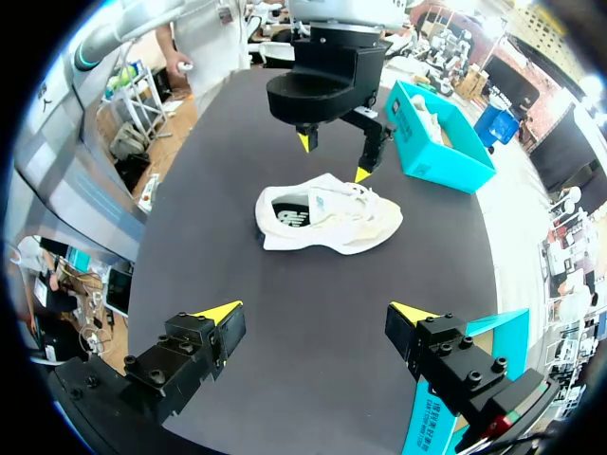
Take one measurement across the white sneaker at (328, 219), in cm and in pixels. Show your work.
True span: about 12.2 cm
Edges: (327, 245), (331, 174)
Span in the image = sqrt((331 - 327)^2 + (245 - 174)^2) = 71 px
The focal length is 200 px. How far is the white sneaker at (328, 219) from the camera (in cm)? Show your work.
Distance = focal length * true span / span in the image = 200 * 12.2 / 71 = 34.4 cm
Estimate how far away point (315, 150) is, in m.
0.487
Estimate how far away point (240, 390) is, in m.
0.263
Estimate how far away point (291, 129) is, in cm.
50.9
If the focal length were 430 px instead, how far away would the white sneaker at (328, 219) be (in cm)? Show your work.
Distance = focal length * true span / span in the image = 430 * 12.2 / 71 = 73.9 cm
